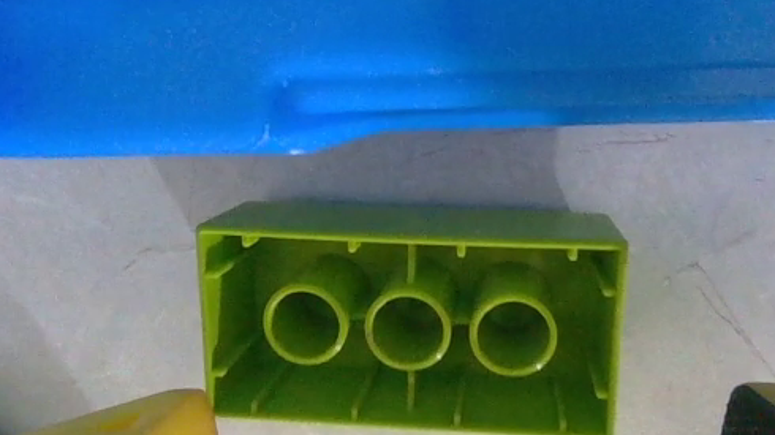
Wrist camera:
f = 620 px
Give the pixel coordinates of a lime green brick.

(413, 318)

